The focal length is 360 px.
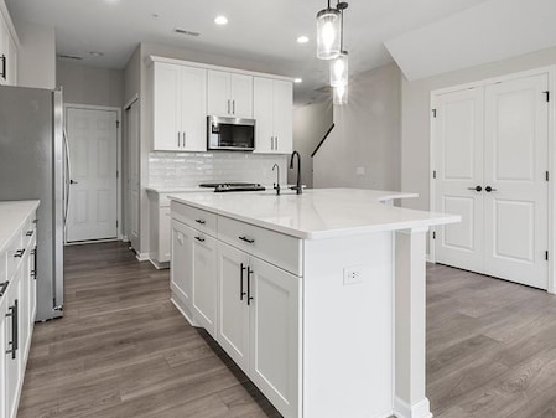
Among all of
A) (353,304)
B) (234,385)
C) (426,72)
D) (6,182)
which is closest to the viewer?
(353,304)

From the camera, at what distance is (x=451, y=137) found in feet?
14.4

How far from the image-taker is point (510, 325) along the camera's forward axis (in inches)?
116

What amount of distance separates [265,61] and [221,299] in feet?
13.7

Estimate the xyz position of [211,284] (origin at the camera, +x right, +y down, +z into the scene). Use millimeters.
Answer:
(-429, 469, 2272)

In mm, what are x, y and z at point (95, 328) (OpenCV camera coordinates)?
(-1338, 864, 2583)

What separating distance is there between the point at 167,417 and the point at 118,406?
10.8 inches

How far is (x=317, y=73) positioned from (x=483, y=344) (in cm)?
471

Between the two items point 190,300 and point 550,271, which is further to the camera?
point 550,271

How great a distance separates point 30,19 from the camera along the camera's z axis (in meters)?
3.50

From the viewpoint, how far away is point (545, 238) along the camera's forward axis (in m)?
3.76

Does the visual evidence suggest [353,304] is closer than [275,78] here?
Yes

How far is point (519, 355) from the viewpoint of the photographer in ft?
8.17

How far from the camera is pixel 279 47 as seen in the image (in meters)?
4.63

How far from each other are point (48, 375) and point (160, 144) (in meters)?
2.85

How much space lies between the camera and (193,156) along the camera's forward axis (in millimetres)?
4882

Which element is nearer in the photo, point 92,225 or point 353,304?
point 353,304

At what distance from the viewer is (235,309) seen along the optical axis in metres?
1.99

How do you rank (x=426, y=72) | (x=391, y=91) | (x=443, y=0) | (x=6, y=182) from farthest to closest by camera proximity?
(x=391, y=91) → (x=426, y=72) → (x=443, y=0) → (x=6, y=182)

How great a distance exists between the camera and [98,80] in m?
5.30

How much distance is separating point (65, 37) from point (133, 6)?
1410 mm

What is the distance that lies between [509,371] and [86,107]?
226 inches

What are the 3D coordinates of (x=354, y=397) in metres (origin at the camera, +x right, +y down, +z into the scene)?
(0.33, 0.82, 1.70)
